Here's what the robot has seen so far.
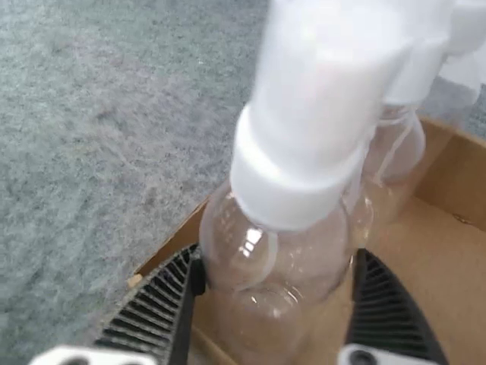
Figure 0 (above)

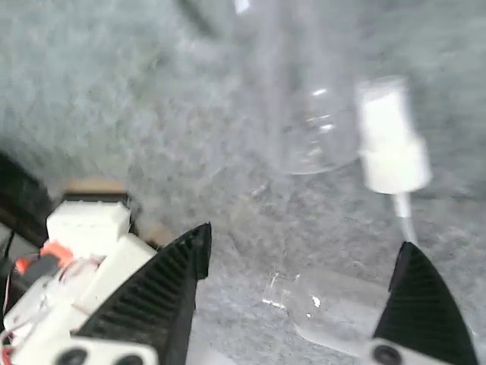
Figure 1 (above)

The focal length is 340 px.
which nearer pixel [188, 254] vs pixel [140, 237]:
pixel [188, 254]
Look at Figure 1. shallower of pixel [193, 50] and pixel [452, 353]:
pixel [452, 353]
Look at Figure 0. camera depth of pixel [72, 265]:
21.2 centimeters
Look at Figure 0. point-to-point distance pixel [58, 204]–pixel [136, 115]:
9.7 centimeters
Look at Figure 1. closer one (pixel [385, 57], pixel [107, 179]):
pixel [385, 57]
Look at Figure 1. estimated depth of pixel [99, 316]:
8.5 centimeters
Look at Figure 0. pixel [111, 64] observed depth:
31.9 centimeters
